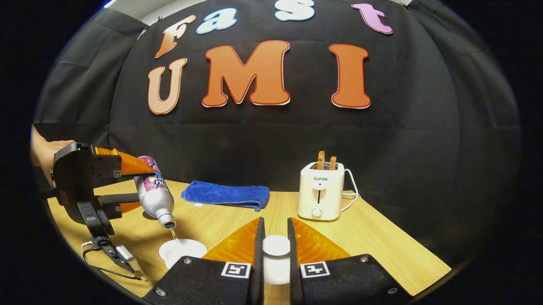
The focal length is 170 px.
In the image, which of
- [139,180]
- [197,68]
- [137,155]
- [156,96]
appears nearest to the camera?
[139,180]

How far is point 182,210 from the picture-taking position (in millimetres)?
458

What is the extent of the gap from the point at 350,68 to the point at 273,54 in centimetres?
29.9

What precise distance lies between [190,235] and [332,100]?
647 mm

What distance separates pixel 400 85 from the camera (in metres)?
0.444

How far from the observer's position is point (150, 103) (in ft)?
2.130

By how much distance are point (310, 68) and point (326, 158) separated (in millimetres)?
391

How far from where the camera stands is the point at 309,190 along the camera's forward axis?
0.418 meters

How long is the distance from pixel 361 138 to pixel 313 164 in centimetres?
21.9

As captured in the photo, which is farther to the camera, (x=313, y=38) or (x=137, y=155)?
(x=137, y=155)

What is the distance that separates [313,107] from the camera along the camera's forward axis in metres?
0.555

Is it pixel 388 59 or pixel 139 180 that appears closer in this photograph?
pixel 139 180

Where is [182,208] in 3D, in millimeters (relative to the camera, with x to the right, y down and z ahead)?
(-304, 219, 474)

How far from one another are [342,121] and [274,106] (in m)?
0.258

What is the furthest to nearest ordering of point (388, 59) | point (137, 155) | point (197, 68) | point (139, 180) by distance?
point (137, 155)
point (197, 68)
point (388, 59)
point (139, 180)

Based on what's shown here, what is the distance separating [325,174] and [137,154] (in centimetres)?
98.0

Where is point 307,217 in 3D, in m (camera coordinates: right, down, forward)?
(0.102, 0.211, 0.427)

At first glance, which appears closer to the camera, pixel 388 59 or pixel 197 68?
pixel 388 59

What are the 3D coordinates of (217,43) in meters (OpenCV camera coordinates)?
(-0.244, -0.544, 0.545)

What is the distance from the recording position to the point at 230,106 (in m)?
0.601

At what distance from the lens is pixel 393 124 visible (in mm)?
492

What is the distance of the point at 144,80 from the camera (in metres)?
0.640

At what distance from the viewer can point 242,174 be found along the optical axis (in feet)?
2.188
